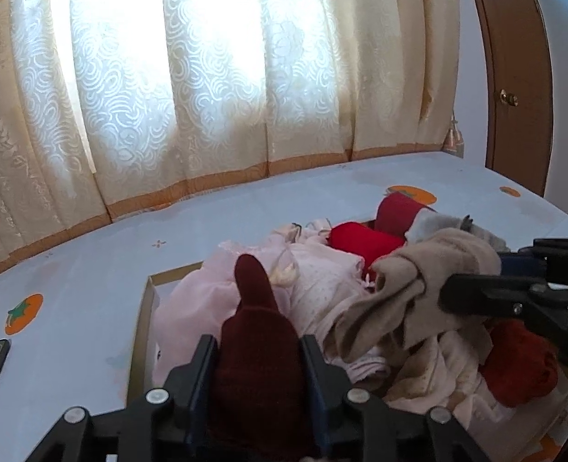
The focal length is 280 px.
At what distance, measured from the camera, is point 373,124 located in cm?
54.9

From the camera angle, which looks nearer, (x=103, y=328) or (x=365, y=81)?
(x=103, y=328)

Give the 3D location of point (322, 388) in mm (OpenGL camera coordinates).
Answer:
(13, -46, -74)

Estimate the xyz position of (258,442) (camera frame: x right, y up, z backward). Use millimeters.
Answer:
(-7, -70, -75)

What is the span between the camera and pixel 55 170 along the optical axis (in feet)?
1.165

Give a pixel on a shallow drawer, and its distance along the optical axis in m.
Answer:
(142, 326), 0.197 m

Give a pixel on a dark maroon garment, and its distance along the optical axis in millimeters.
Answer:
[254,288], 112 millimeters

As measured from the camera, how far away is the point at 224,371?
85 mm

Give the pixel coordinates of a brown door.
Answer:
(512, 72)

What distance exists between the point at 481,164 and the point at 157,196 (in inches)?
40.13

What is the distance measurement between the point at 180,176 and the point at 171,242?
6.59 inches

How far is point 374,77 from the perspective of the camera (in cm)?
48.7

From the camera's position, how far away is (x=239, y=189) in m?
0.498

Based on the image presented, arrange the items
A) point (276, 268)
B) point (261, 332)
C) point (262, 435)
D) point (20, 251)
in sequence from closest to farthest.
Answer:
1. point (262, 435)
2. point (261, 332)
3. point (276, 268)
4. point (20, 251)

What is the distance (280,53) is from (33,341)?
21.66 inches

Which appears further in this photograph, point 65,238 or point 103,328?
point 65,238

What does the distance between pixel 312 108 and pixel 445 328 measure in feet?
1.539

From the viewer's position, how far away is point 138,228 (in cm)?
41.5

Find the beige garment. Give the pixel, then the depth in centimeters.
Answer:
(425, 288), 10.8 centimeters

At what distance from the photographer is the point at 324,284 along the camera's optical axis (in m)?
0.161

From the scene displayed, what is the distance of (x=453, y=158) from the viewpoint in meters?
0.603
